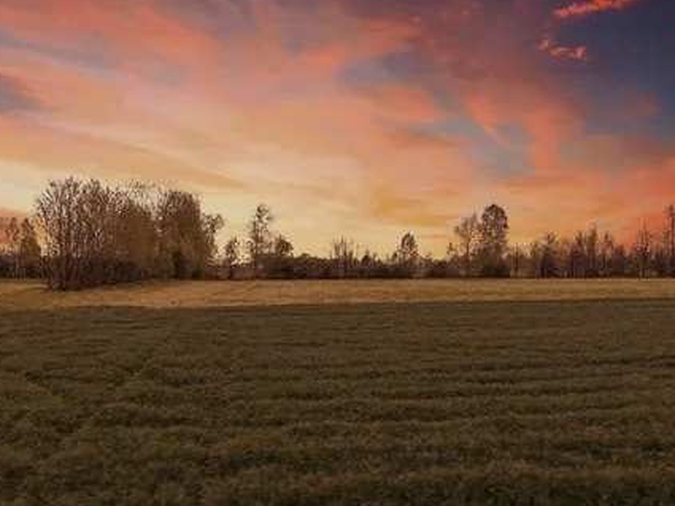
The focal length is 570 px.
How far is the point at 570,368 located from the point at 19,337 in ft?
71.8

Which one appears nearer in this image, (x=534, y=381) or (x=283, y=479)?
(x=283, y=479)

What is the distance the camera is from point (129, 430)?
12.1 metres

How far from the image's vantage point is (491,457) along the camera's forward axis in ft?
34.1

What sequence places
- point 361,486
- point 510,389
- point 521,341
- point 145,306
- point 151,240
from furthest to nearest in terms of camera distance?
1. point 151,240
2. point 145,306
3. point 521,341
4. point 510,389
5. point 361,486

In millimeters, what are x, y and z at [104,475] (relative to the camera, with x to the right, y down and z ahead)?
(-3937, 3752, 9821)

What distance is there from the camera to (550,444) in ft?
35.9

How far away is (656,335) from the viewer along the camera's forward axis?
84.1 feet

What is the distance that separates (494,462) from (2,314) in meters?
31.6

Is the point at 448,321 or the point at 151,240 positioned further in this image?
the point at 151,240

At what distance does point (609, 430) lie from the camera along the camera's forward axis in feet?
38.4

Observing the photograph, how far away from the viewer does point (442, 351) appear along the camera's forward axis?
70.2ft

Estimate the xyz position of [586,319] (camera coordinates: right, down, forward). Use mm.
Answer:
(14052, 3765, 31722)

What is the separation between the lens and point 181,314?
34510 mm

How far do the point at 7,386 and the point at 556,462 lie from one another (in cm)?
1397

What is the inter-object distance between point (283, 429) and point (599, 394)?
8511 millimetres

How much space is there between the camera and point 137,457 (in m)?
10.5

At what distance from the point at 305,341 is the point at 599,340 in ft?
40.9

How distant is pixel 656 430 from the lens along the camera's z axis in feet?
38.5

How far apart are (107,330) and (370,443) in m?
19.3

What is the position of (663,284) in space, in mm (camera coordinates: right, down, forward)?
(40460, 3972, 69570)

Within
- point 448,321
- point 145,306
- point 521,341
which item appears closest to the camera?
point 521,341

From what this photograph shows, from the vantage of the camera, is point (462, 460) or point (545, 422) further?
point (545, 422)
